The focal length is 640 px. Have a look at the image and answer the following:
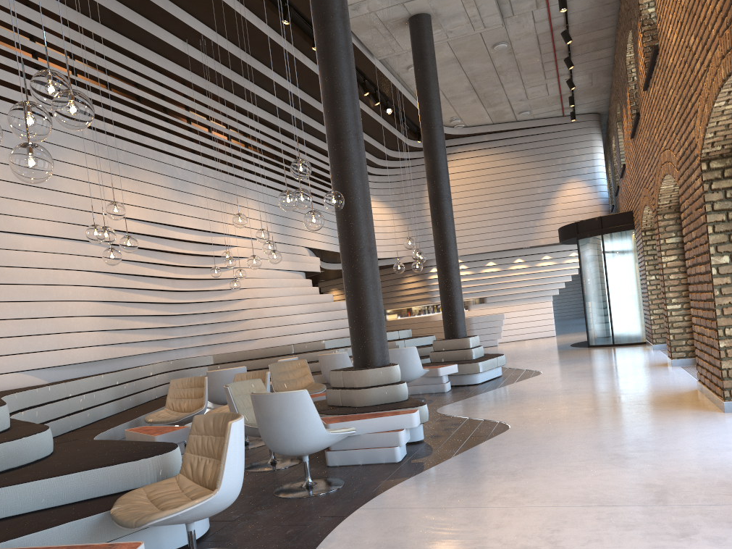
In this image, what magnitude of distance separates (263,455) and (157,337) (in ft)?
13.7

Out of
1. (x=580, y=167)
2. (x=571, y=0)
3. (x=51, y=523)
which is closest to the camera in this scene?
(x=51, y=523)

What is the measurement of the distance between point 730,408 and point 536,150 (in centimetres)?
1376

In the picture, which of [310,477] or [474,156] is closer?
[310,477]

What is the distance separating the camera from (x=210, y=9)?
30.7ft

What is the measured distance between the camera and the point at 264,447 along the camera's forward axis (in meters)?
6.48

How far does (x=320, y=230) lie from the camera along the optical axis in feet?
47.8

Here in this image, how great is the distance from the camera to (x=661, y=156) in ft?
26.9

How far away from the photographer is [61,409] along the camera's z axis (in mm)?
6488

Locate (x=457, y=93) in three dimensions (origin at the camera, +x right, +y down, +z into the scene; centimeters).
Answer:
(210, -415, 1530)

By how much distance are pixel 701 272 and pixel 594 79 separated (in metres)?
10.6

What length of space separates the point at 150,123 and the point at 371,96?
594 cm

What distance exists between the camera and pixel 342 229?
646 centimetres

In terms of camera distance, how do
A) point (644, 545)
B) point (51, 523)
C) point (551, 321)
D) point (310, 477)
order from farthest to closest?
point (551, 321)
point (310, 477)
point (51, 523)
point (644, 545)

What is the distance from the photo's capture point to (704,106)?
5342mm

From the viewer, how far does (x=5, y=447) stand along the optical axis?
11.8 feet

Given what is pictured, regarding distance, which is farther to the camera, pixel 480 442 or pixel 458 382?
pixel 458 382

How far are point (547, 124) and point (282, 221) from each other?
913 cm

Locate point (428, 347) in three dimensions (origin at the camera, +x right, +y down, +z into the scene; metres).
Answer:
(1.19, 1.37, 11.97)

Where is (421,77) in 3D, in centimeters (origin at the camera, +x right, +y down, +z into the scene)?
(91, -317, 1080)

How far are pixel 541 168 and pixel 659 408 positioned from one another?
43.2ft

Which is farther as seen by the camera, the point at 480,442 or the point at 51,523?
the point at 480,442

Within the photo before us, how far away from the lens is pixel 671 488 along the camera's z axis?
11.9 ft
